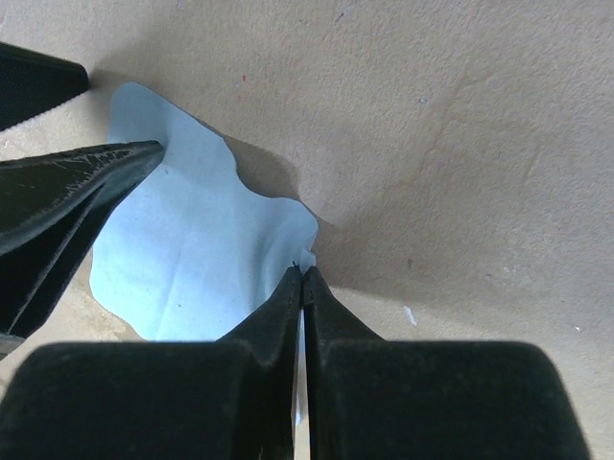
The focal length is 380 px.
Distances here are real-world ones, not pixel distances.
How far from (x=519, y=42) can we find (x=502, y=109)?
16mm

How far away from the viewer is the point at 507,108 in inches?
4.00

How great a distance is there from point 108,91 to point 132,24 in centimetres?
2.9

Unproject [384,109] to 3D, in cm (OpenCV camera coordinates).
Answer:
(2.1, -3.8, 11.3)

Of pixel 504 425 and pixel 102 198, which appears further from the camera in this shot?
pixel 102 198

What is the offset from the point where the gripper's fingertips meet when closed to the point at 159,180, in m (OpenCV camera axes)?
(-0.063, -0.038, 0.006)

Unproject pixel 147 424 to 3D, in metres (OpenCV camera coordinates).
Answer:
(-0.014, 0.016, 0.031)

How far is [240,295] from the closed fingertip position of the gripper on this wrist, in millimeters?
38

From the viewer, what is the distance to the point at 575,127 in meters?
0.098

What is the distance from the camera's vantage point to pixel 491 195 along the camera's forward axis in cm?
11.3

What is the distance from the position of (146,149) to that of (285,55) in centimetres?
5.9

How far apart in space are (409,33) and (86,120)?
0.434 feet

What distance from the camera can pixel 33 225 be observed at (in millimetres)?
78

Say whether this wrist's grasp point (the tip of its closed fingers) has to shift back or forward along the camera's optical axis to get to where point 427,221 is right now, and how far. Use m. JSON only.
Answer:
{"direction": "back", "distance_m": 0.025}

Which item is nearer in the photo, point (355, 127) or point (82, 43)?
point (355, 127)

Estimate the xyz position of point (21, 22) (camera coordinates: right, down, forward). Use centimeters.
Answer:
(-11.2, -8.2, 14.4)

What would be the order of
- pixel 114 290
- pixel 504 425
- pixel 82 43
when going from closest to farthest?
pixel 504 425, pixel 82 43, pixel 114 290

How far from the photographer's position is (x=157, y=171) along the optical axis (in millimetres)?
154

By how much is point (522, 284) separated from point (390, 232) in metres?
0.046

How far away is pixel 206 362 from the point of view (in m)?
0.034

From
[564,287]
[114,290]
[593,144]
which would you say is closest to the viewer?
[593,144]

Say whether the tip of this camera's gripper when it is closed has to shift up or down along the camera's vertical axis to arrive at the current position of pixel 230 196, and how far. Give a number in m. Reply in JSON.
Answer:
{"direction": "up", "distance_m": 0.031}

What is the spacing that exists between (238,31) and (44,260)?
89 mm

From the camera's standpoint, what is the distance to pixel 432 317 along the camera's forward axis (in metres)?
0.142

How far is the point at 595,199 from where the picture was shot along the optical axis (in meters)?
0.104

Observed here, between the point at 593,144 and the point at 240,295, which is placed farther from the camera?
the point at 240,295

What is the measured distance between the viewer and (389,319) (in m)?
0.149
